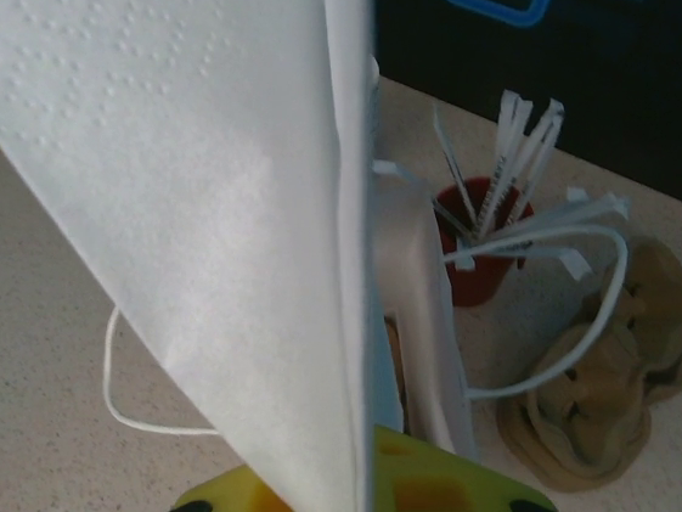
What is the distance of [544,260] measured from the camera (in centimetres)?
56.1

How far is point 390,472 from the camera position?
69 millimetres

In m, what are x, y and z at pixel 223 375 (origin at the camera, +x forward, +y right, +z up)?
(0.063, -0.016, -0.016)

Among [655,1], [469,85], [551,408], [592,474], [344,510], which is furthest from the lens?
[469,85]

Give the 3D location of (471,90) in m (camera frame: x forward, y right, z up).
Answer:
(0.659, 0.180, 0.228)

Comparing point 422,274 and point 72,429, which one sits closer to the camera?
point 422,274

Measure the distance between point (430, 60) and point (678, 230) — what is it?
388mm

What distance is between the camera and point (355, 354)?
2.37 inches

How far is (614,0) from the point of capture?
481 millimetres

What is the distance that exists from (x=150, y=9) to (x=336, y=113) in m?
0.028

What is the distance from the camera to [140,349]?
519mm

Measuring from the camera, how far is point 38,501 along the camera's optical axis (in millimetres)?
445

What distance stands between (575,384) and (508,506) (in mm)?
402

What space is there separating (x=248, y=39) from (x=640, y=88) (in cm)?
60.3

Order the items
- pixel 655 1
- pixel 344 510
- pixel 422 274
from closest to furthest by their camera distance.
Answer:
pixel 344 510 < pixel 422 274 < pixel 655 1

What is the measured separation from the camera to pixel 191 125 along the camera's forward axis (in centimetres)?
6.3

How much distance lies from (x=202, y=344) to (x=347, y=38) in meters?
0.044

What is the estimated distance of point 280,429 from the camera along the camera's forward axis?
6.2 cm

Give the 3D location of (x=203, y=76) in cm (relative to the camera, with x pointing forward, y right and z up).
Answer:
(6.3, -1.8, 2.4)

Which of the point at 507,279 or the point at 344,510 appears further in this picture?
the point at 507,279

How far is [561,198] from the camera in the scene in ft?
1.986

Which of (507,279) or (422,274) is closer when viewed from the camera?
(422,274)

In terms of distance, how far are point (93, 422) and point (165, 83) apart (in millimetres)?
514
